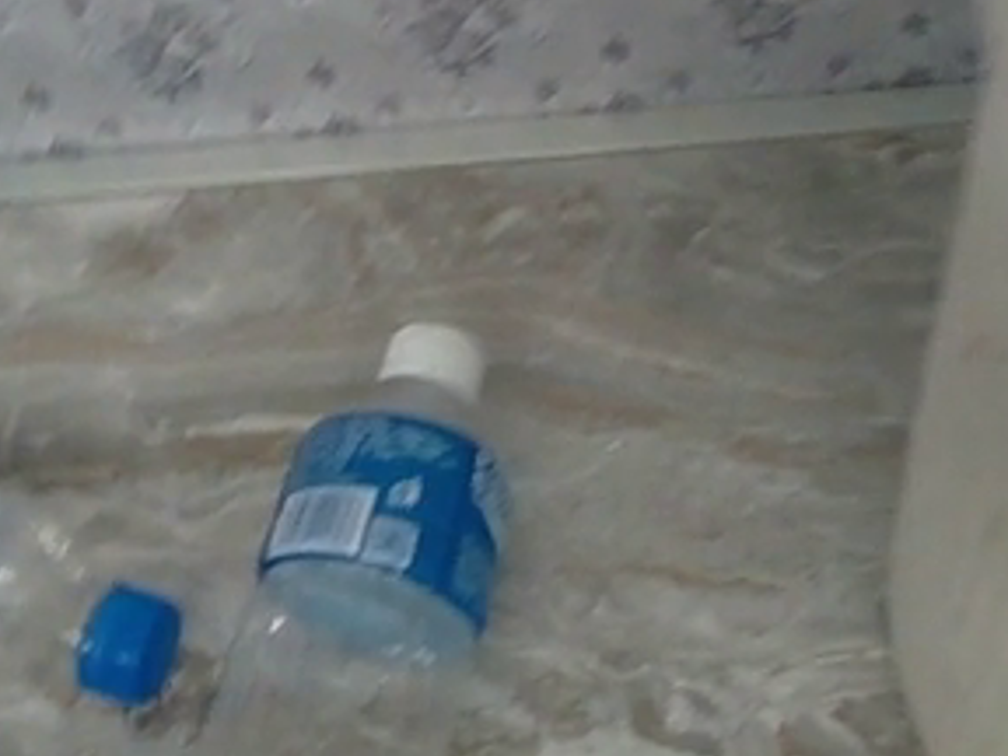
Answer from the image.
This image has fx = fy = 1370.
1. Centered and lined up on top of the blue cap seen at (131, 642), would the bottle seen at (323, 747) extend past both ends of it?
Yes
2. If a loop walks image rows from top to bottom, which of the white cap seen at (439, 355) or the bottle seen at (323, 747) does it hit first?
The white cap
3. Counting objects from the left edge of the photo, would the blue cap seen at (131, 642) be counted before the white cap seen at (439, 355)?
Yes
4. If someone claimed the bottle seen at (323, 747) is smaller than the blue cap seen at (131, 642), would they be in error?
Yes
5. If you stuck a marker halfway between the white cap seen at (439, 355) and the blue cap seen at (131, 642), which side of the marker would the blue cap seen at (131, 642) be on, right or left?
Left
